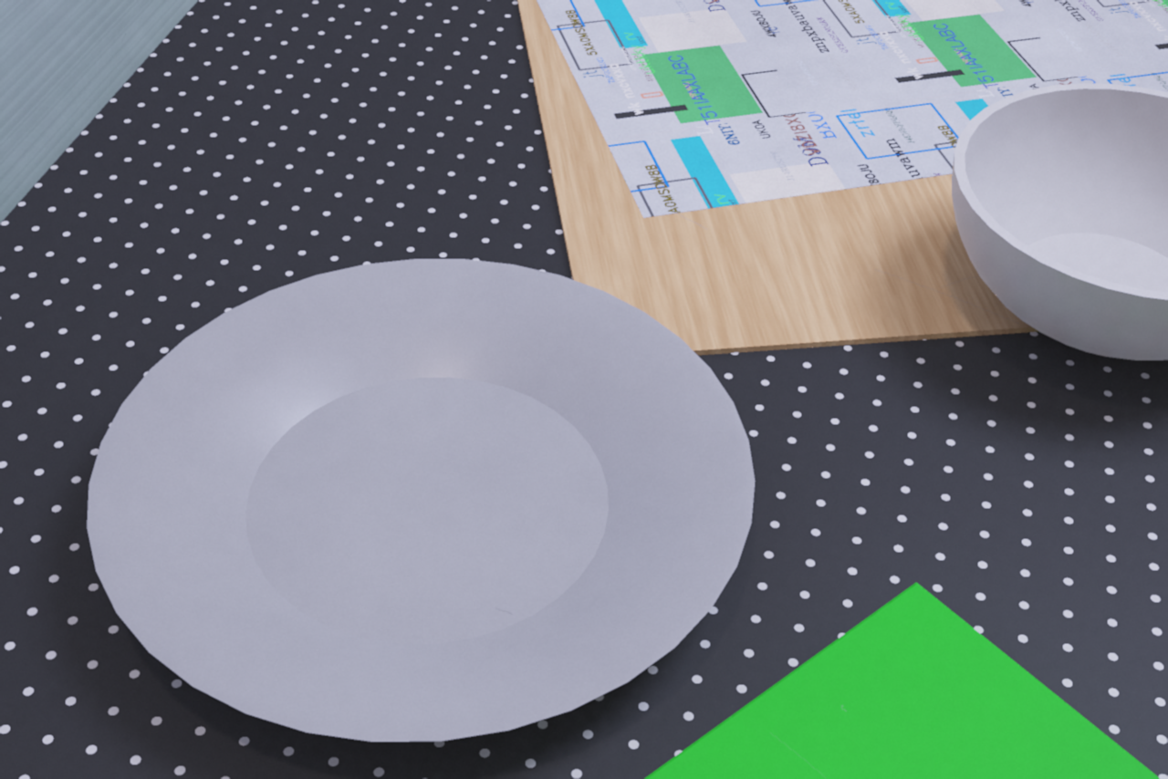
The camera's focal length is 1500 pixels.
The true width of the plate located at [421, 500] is 157 millimetres.
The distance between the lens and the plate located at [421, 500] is 374 millimetres.
